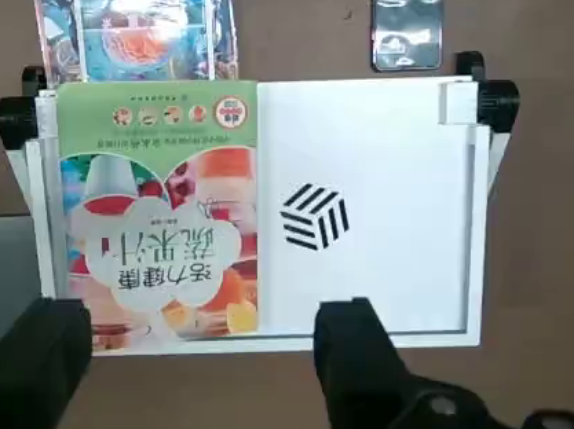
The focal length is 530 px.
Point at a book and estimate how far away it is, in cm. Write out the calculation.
Position in the image: (156, 153)
Edge pixels: (157, 81), (160, 343)
Size in pixels = sqrt((160 - 157)^2 + (343 - 81)^2) = 262 px
True size ≈ 24.2 cm
Depth = focal length * true size / size in pixels = 530 * 24.2 / 262 = 49.0 cm
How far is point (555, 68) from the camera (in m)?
0.589
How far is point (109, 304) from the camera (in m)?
0.474
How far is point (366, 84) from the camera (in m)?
0.481
